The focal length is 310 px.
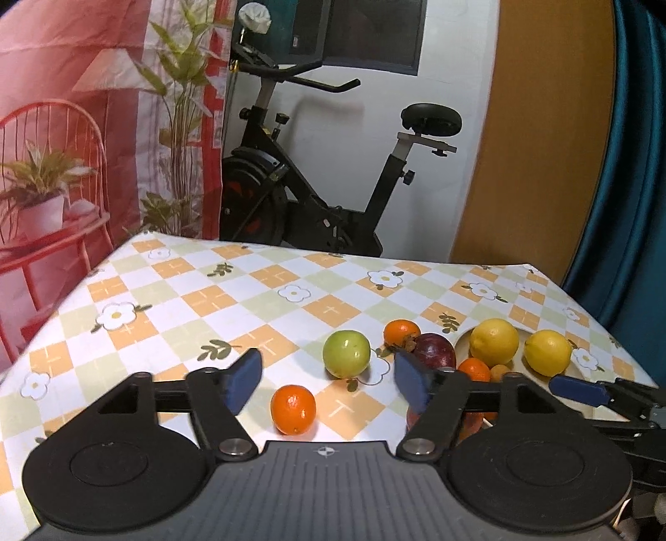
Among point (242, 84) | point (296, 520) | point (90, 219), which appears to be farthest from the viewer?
point (242, 84)

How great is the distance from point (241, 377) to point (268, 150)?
3.857 feet

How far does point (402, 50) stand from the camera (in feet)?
3.52

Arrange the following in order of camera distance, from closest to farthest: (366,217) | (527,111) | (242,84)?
(527,111) → (366,217) → (242,84)

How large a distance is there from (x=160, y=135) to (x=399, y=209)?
1.00 metres

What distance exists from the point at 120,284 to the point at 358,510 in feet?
1.47

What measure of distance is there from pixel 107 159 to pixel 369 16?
50.50 inches

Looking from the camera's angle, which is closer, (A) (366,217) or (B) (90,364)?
(B) (90,364)

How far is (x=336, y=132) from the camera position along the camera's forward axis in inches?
50.36

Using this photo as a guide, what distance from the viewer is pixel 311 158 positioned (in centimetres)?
137.1

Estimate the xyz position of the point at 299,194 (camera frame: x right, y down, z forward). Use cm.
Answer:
(-11.1, -33.6, 116.9)

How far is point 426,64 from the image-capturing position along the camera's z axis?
39.70 inches

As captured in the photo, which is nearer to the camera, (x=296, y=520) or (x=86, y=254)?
(x=296, y=520)

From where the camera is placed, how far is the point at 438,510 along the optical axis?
42mm

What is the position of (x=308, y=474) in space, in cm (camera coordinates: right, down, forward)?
(-0.4, 3.8, 5.3)

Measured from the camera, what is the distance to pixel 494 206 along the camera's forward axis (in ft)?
2.09

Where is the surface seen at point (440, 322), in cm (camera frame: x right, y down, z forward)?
(15.4, 5.7, 40.5)

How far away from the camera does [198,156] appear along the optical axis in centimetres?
97.8

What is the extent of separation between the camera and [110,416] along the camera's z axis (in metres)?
0.06

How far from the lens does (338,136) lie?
1283 mm

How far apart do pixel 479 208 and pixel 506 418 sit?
69.8 centimetres

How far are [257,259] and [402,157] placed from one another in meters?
0.71
